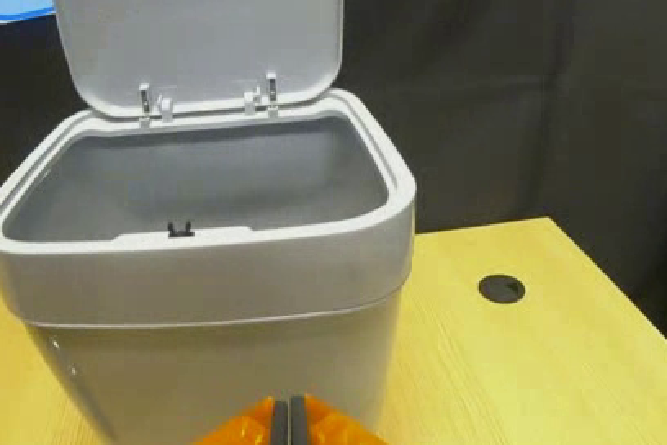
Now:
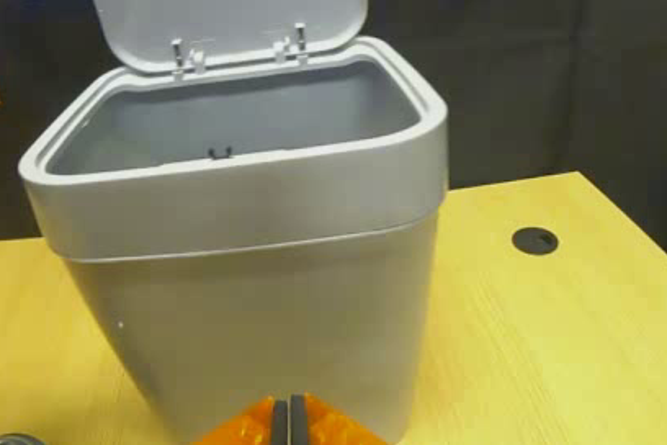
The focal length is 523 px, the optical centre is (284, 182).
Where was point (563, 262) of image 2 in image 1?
[528, 311]
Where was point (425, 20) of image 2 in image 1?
[400, 62]
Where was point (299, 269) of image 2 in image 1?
[259, 341]
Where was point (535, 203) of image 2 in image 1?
[503, 250]
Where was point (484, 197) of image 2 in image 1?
[452, 242]
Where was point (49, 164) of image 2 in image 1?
[6, 223]
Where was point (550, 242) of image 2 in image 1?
[516, 291]
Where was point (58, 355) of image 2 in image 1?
[18, 389]
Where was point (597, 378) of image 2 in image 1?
[557, 430]
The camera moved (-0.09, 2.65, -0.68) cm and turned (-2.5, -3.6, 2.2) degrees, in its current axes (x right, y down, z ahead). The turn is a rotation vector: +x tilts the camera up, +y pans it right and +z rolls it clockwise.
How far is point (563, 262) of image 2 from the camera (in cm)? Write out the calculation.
In image 1: (528, 311)
Lens distortion: too large to triangulate
Depth by eye ~ 48.9 cm
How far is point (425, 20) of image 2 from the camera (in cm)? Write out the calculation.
In image 1: (400, 62)
Lens distortion: too large to triangulate
Depth by eye ~ 55.7 cm
